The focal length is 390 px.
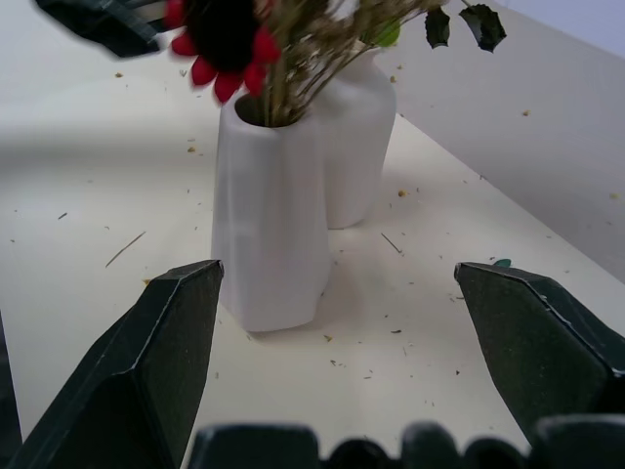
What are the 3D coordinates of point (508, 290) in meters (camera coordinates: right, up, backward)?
(0.042, -0.012, -0.080)

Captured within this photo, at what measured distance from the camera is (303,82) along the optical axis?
0.503 ft

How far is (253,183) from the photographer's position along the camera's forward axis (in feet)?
0.545

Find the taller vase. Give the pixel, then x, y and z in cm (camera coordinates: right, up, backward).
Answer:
(270, 224), at (-1.8, 0.4, -17.9)

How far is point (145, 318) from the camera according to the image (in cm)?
6.7

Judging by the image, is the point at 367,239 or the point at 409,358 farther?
the point at 367,239

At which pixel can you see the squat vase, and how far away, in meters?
(356,147), 0.249 meters

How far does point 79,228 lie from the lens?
11.47 inches

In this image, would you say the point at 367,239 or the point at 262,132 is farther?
the point at 367,239

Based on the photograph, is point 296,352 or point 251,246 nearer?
point 251,246

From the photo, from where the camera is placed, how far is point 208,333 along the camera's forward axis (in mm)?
90

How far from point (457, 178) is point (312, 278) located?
0.705ft

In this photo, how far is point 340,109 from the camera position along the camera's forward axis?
0.234 m

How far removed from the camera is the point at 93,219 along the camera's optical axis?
0.298 metres

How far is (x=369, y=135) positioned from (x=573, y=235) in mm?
216

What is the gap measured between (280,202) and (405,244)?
0.161m

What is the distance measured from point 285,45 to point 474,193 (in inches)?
10.64

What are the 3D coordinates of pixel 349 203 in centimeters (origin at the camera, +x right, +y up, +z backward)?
(3.0, 2.2, -28.6)

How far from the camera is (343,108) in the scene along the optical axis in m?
0.234
